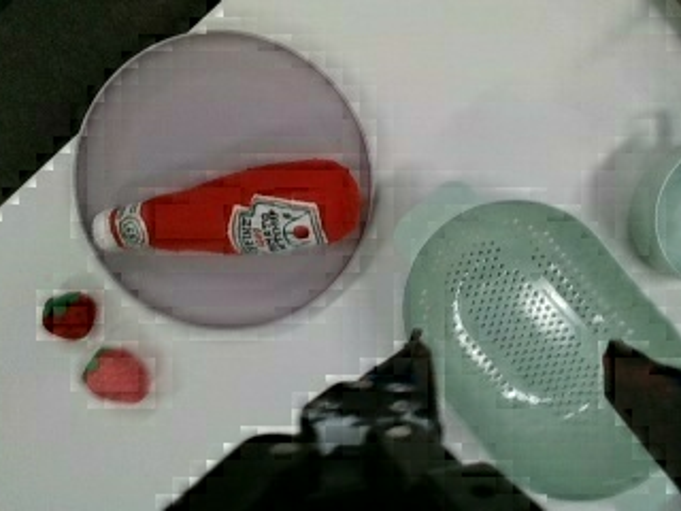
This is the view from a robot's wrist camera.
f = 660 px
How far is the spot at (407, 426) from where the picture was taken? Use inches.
4.4 in.
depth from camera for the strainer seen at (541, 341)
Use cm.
52.3 cm.
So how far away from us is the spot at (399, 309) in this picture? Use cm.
56.8 cm.
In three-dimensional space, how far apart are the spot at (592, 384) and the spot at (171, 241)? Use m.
0.357 m.
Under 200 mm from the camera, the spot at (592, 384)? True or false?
False.
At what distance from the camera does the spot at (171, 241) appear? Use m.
0.536 m.
